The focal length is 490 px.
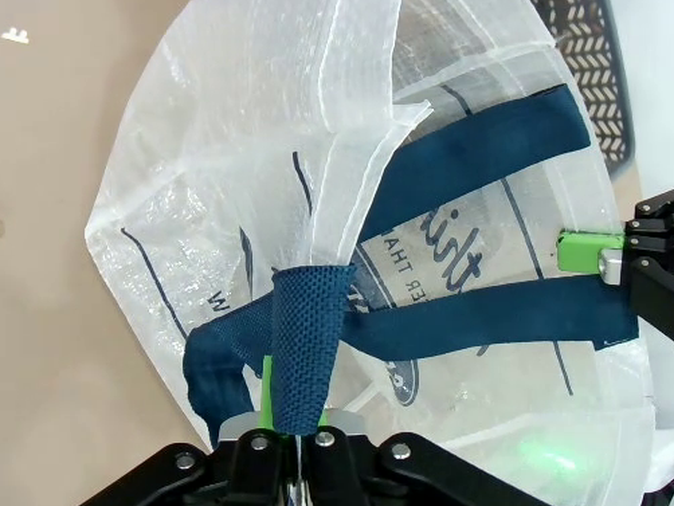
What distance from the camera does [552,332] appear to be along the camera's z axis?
25.9 centimetres

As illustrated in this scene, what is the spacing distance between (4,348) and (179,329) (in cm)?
12.4

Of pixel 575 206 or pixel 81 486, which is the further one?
pixel 81 486

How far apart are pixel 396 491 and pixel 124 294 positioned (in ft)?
0.85

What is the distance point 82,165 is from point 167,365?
0.495 feet

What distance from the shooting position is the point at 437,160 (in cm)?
22.7

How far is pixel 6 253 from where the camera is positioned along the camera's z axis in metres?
0.27

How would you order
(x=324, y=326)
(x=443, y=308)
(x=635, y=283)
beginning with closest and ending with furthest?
(x=324, y=326), (x=635, y=283), (x=443, y=308)

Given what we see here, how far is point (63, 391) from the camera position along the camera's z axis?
289 millimetres

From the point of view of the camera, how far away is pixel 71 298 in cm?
29.4

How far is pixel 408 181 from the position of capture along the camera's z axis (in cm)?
23.4

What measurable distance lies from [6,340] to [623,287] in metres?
0.38

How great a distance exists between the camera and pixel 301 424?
0.11 metres

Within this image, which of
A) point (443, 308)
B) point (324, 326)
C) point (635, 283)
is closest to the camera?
point (324, 326)

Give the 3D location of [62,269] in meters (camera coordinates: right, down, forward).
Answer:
(-0.183, 0.010, 0.291)

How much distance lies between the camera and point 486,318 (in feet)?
0.89

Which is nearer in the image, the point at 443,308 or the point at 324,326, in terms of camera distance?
the point at 324,326

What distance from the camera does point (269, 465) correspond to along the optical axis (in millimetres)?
96

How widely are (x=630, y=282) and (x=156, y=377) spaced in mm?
311

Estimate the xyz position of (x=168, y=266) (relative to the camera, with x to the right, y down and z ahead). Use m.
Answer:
(-0.108, 0.008, 0.299)

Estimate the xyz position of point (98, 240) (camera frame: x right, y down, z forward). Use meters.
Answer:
(-0.158, -0.008, 0.298)

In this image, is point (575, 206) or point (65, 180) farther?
point (65, 180)

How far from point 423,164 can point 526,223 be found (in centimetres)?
7.1
